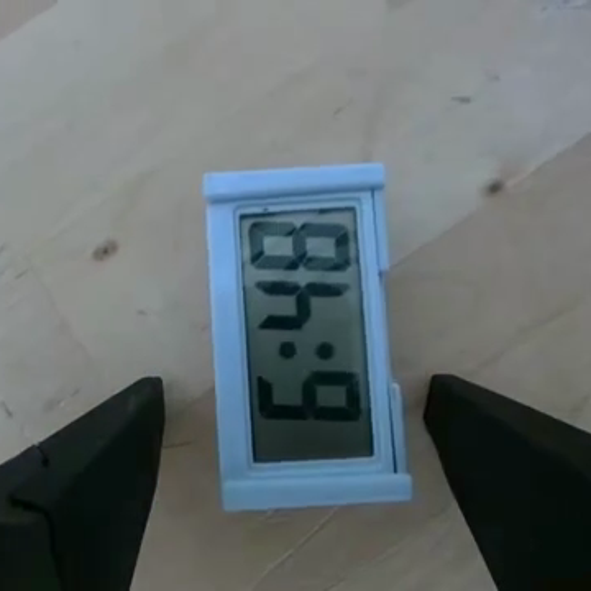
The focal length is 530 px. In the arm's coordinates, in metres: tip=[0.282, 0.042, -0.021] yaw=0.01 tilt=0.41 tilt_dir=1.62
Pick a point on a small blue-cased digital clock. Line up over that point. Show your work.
Small blue-cased digital clock: at (302, 339)
Going straight down, the gripper lands at: (294, 393)
Offset right in the image ≈ 0.000 m
Offset up in the image ≈ 0.012 m
Image right, in the arm's axes = (cos(yaw), sin(yaw)) = (cos(0.01), sin(0.01)) = (1.000, 0.010)
Image up, in the arm's axes = (-sin(yaw), cos(yaw)) = (-0.010, 1.000)
Move = offset right × image right + offset up × image up = 0.000 × (1.000, 0.010) + 0.012 × (-0.010, 1.000) = (0.000, 0.012) m
Goal = tip + move = (0.282, 0.042) + (0.000, 0.012) = (0.282, 0.054) m
Distance to move = √(0.000² + 0.012²) = 0.012 m
Lined up before moving (within 0.02 m)? 0.012 < 0.02, so yes
